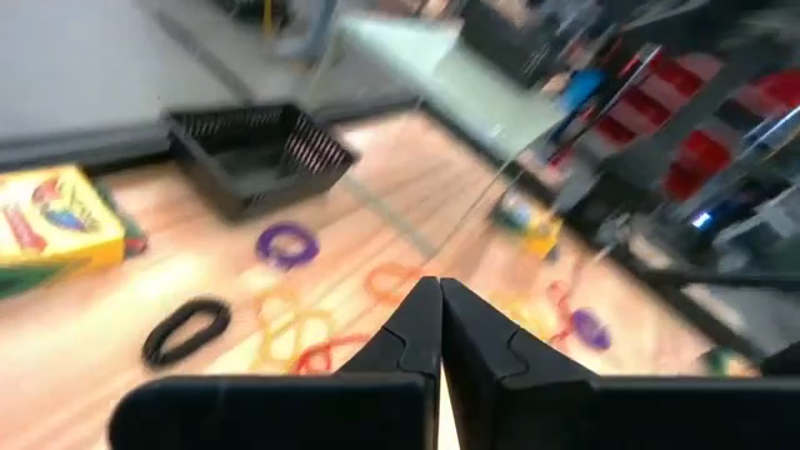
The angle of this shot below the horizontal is 35 deg.
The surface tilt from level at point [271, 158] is 0 deg.
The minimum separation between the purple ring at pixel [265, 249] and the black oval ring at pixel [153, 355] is 62 mm.
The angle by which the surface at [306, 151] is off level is 81 deg.
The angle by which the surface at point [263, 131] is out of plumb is 5 deg.
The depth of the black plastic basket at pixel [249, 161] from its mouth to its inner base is 50 mm.
